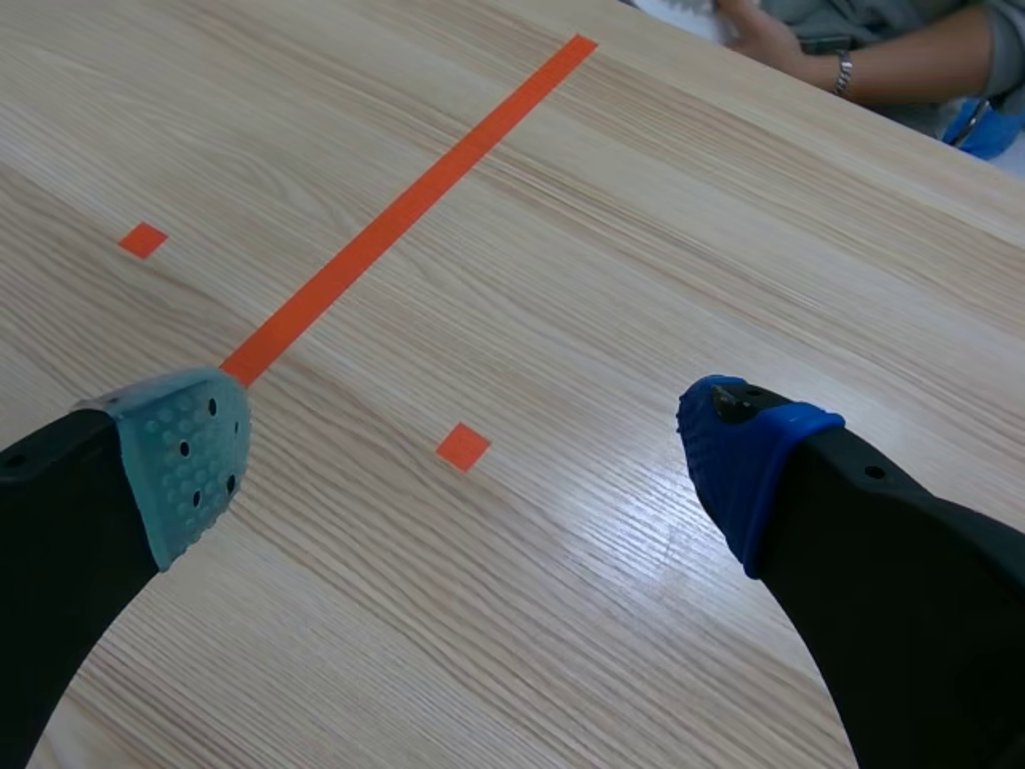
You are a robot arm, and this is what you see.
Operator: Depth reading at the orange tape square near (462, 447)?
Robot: About 31.1 centimeters
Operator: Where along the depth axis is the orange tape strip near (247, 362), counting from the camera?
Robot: About 31.9 centimeters
